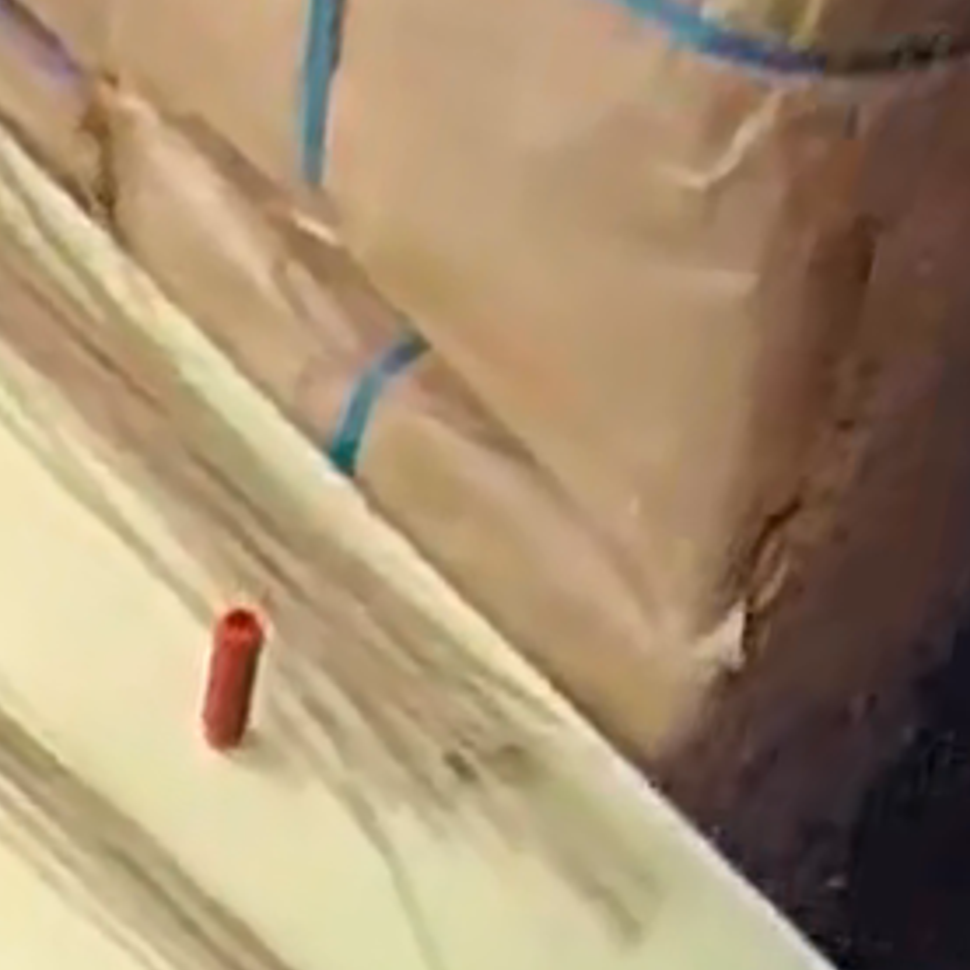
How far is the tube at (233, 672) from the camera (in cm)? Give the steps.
Edge pixels: (245, 606), (218, 754)
Actual span ≈ 5.2 cm
Span in pixels = √((245 − 218)² + (754 − 606)²) = 150 px
Focal length ≈ 2420 px
Depth = focal length × actual span ÷ span in pixels = 2420 × 5.2 ÷ 150 = 83.9 cm
